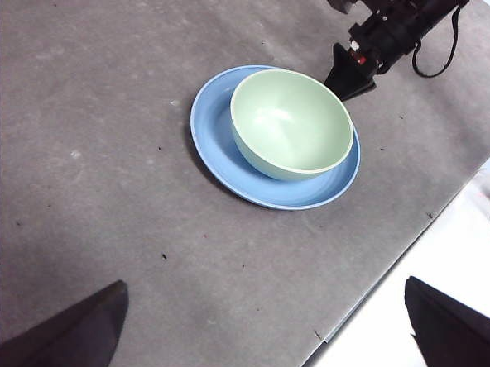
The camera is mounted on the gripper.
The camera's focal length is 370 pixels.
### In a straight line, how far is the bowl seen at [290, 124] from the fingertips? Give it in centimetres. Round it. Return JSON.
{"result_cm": 36}

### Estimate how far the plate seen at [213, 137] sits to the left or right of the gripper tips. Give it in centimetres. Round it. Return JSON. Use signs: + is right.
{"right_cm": -6}

